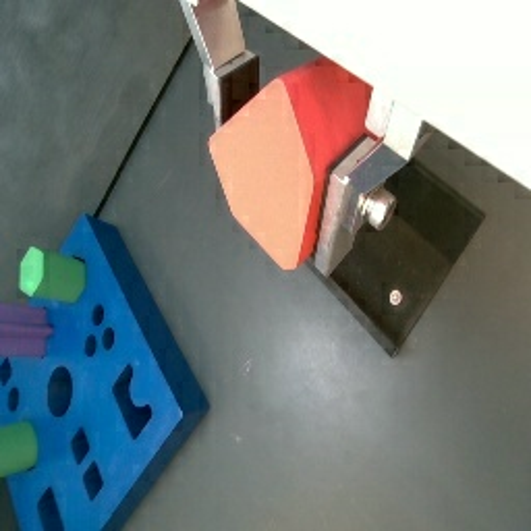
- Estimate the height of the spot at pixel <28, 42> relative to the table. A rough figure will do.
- About 11 cm
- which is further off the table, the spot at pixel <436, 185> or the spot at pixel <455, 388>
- The spot at pixel <436, 185>
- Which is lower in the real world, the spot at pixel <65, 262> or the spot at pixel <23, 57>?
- The spot at pixel <65, 262>
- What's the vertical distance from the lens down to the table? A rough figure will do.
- About 31 cm
